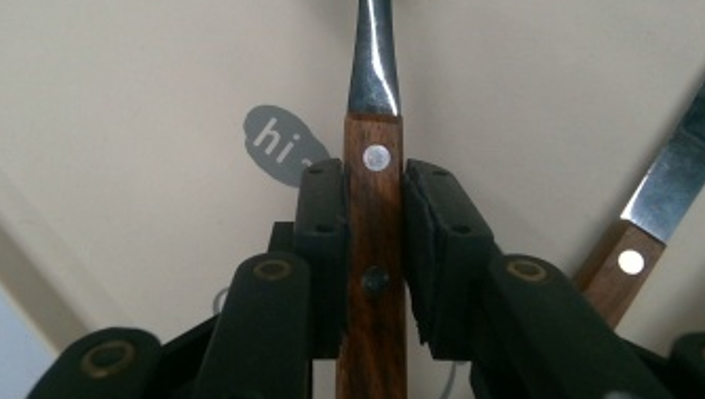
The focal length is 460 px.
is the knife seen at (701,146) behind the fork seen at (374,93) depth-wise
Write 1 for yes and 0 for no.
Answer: 1
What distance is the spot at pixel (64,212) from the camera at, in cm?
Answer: 13.7cm
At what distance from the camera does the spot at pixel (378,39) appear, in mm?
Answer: 96mm
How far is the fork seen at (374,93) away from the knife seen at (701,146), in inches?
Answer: 3.7in
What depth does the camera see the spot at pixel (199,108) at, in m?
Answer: 0.138m
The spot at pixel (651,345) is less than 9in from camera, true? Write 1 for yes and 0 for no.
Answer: 1
